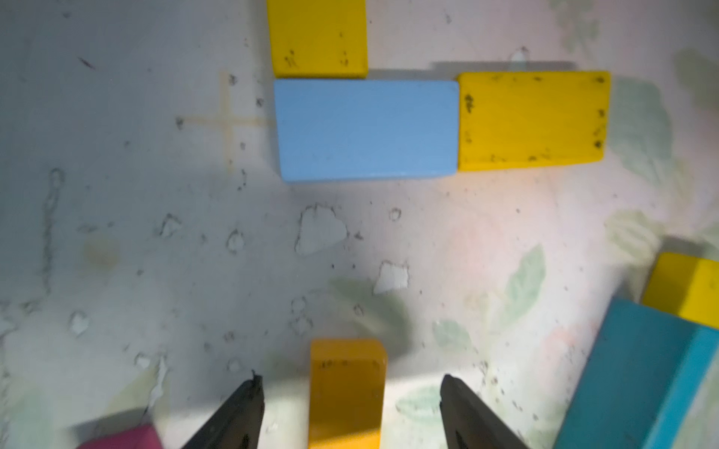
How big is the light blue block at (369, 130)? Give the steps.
Physical size ≈ 5.8 cm
Edges: (277, 130), (458, 130)
Size in the image = 458 - 277 = 181 px
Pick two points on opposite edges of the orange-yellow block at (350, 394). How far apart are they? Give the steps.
Physical size ≈ 2.7 cm
Edges: (310, 393), (383, 395)
Size in the image = √((383 - 310)² + (395 - 393)²) = 73 px
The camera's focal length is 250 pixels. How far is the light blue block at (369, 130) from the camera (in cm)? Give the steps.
Distance from the camera = focal length · physical size / size in the image = 250 · 5.8 / 181 = 8.0 cm
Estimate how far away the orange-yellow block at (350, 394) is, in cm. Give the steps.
Distance from the camera = focal length · physical size / size in the image = 250 · 2.7 / 73 = 9.2 cm
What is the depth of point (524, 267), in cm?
11.2
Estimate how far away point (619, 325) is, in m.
0.116
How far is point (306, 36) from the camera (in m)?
0.074
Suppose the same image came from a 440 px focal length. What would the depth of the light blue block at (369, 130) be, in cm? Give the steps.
Distance from the camera = focal length · physical size / size in the image = 440 · 5.8 / 181 = 14.1 cm
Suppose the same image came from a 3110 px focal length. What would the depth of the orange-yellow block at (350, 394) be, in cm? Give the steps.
Distance from the camera = focal length · physical size / size in the image = 3110 · 2.7 / 73 = 115.0 cm
